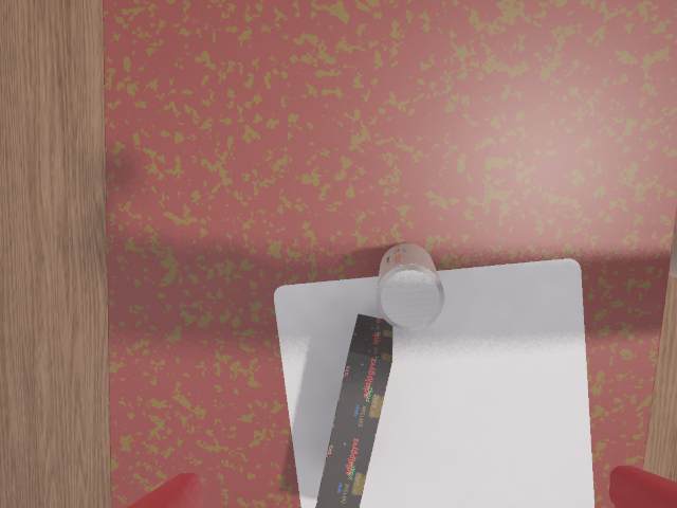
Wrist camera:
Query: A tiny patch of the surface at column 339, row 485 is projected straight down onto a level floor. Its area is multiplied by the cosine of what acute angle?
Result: 0 deg
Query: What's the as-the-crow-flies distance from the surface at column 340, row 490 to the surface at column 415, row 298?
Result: 17.7 cm
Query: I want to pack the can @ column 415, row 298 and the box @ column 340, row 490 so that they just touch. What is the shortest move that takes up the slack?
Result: 2.9 cm
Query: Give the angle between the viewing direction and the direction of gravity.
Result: 10 deg
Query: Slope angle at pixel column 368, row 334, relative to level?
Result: 90 deg
